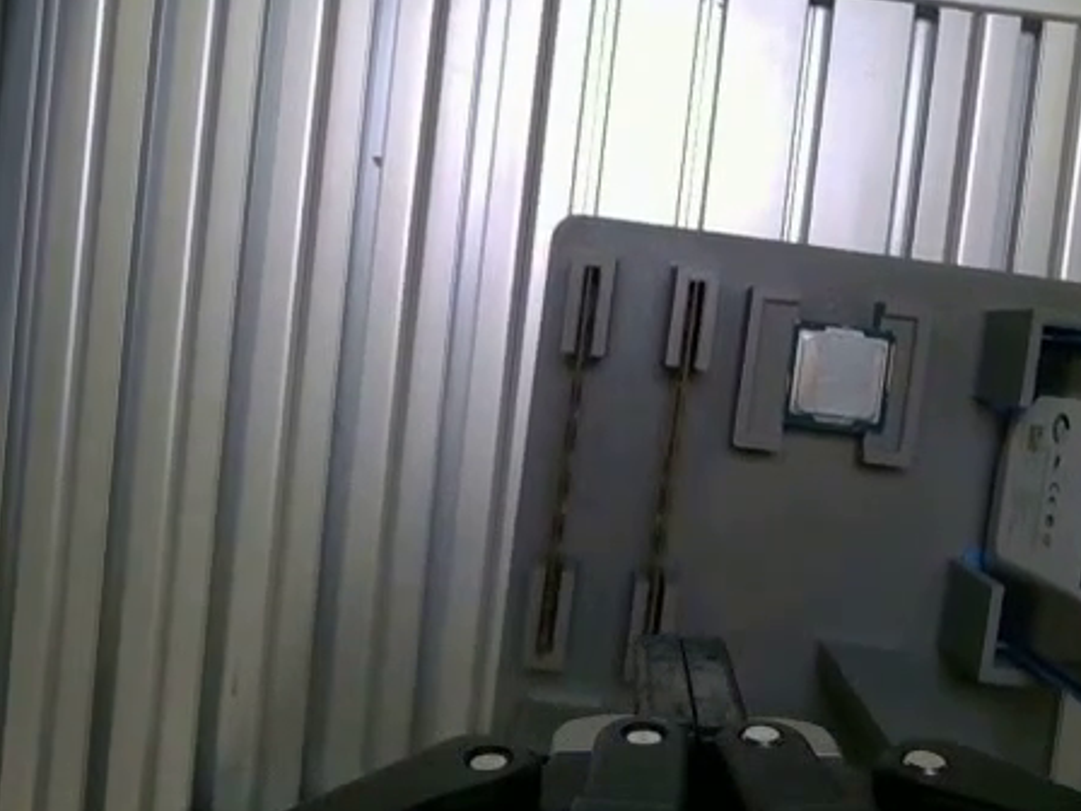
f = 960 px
Q: Assuming the grey parts tray seen at (799, 517) stays put, should the square silver processor seen at (838, 360) be carried down or up in the picture to reach it?
A: down
Q: Does the square silver processor seen at (838, 360) measure narrower than 60 millimeters? Return a boolean.
A: true
Q: Does the square silver processor seen at (838, 360) need to be pushed right or left to be horizontally centred in the photo?
A: left
